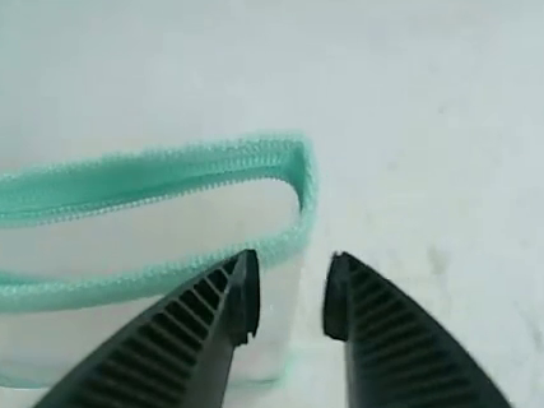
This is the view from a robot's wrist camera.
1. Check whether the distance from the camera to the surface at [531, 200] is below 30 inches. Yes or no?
yes
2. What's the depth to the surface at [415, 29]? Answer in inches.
14 inches
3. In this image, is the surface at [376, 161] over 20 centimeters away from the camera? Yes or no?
yes
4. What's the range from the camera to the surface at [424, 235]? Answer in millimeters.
316 millimeters
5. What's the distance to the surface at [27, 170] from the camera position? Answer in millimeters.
403 millimeters
